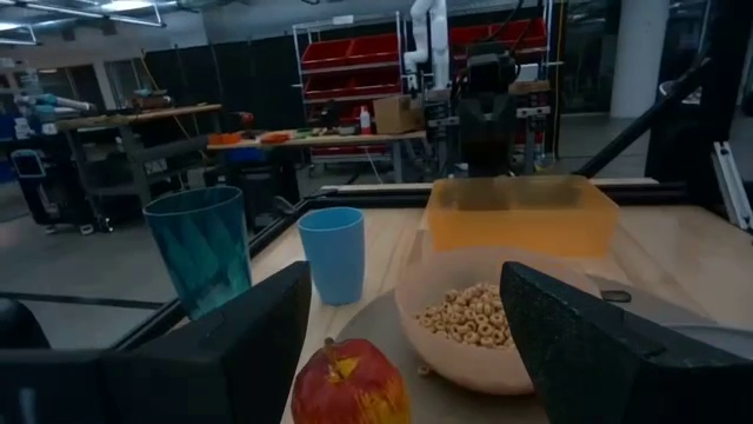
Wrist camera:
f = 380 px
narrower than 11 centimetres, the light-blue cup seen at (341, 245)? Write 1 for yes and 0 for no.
1
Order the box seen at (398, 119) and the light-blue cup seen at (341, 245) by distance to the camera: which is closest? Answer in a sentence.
Of the light-blue cup seen at (341, 245) and the box seen at (398, 119), the one nearer the lens is the light-blue cup.
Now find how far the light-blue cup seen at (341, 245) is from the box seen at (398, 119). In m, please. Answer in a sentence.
Measured in 3D, the distance from the box seen at (398, 119) to the light-blue cup seen at (341, 245) is 2.528 metres.
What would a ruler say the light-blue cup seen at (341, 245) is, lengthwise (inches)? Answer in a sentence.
The estimate for the length of the light-blue cup seen at (341, 245) is 4.6 inches.
